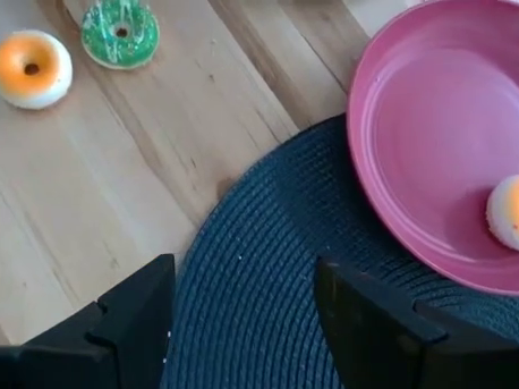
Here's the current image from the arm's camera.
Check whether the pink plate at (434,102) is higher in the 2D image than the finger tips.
yes
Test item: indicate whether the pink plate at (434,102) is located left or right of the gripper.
right
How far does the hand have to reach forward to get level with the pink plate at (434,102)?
6.8 inches
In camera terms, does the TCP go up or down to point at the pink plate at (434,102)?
up
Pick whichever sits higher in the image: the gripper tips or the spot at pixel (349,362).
the gripper tips
